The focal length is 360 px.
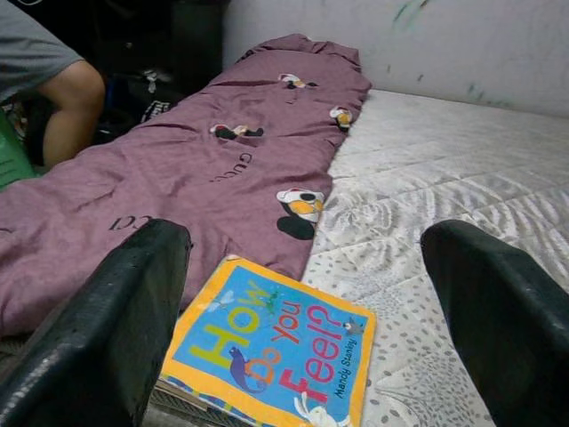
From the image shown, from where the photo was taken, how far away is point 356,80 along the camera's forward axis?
1.238m

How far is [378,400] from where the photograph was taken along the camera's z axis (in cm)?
33.5

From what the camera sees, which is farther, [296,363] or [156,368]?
[296,363]

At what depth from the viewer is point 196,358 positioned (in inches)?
12.84

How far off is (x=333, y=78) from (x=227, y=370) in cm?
110.8

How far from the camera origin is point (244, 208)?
55.3 cm

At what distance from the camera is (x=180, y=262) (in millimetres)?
95

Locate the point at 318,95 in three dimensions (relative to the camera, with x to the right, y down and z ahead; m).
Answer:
(0.107, -0.344, 1.109)

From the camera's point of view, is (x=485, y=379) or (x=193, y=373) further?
(x=193, y=373)

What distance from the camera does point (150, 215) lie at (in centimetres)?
42.7

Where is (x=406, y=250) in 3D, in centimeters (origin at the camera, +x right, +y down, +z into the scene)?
(18.2, 6.2, 53.8)

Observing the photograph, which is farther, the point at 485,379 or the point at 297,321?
the point at 297,321

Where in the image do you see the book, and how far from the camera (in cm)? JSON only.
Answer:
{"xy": [271, 351], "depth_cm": 34.7}

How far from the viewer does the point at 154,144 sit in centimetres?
73.1

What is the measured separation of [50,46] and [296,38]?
82.1cm

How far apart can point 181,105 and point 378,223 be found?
0.644m

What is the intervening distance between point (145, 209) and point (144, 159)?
267 millimetres

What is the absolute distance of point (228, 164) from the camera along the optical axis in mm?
680
